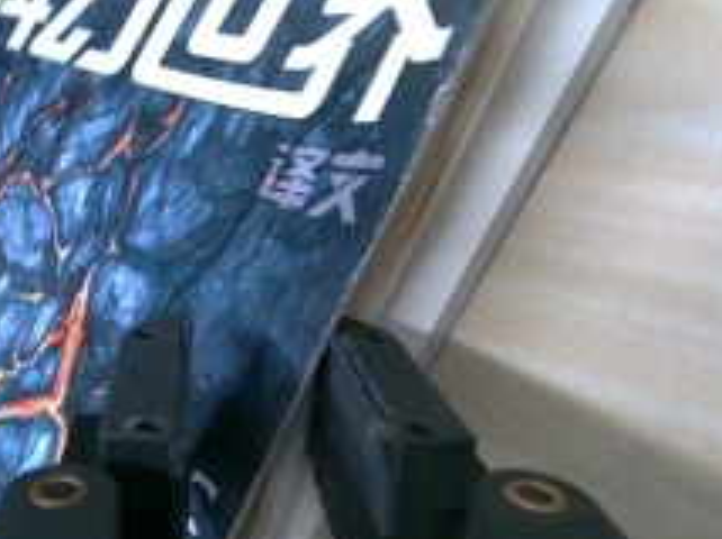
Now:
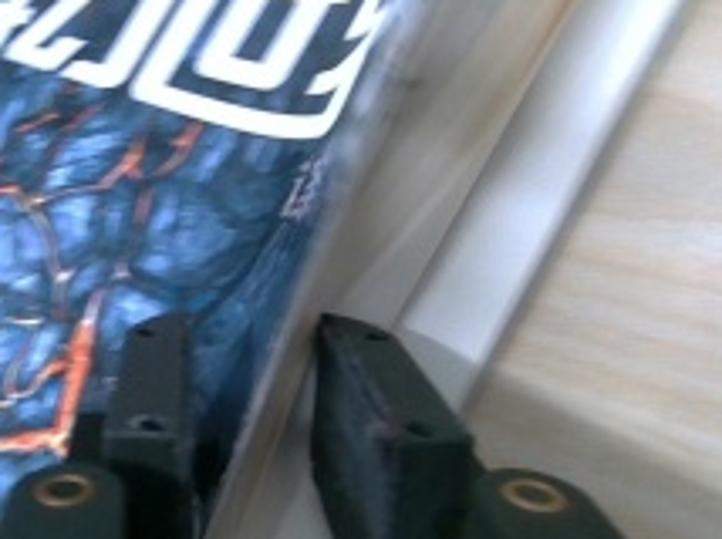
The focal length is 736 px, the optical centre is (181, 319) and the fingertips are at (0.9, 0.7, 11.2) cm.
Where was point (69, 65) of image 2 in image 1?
[79, 55]
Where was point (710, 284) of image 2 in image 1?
[679, 205]
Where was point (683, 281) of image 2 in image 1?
[650, 210]
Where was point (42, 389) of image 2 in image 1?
[42, 358]
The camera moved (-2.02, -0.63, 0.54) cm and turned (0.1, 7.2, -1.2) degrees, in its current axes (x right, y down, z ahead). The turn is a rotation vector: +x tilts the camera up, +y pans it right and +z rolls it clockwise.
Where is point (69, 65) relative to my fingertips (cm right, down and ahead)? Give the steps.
Match in image 1: (79, 55)
Lens distortion: small
With the camera's turn undone = (79, 55) rotated by (-0.1, -7.2, 1.2) degrees = (-12, 47)
Disparity in x = -12 - 69 = -81 px
Pixels from centre = -12 - 181 = -193 px
Depth = (focal length × move right - pixels from centre × move ahead) / disparity = (736 × (-2.02) - (-193) × 0.54) / (-81) = (-1486.72 - (-104.22)) / (-81) = -1382.5 / (-81) = 17.1 cm
Right of the camera = (x - centre x) × depth / focal length = (69 - 181) × 17.1 / 736 = -2.6 cm
Down from the camera = (y - centre y) × depth / focal length = (65 - 319) × 17.1 / 736 = -5.9 cm
From the fingertips = (right, down, depth) - fingertips = (-2.6, -5.9, 17.1) - (0.9, 0.7, 11.2) = (-3.5, -6.6, 5.9) cm
Between the fingers? no
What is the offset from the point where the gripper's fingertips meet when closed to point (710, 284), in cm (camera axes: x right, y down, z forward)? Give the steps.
Match in image 1: (679, 205)
Lens distortion: small
With the camera's turn undone = (679, 205) rotated by (-0.1, -7.2, 1.2) degrees = (556, 223)
Disparity in x = 556 - 710 = -154 px
Pixels from centre = 556 - 181 = 375 px
Depth = (focal length × move right - pixels from centre × move ahead) / disparity = (736 × (-2.02) - 375 × 0.54) / (-154) = (-1486.72 - 202.5) / (-154) = -1689.22 / (-154) = 11.0 cm
Right of the camera = (x - centre x) × depth / focal length = (710 - 181) × 11.0 / 736 = 7.9 cm
Down from the camera = (y - centre y) × depth / focal length = (284 - 319) × 11.0 / 736 = -0.5 cm
From the fingertips = (right, down, depth) - fingertips = (7.9, -0.5, 11.0) - (0.9, 0.7, 11.2) = (7.0, -1.2, -0.2) cm
Between the fingers? no
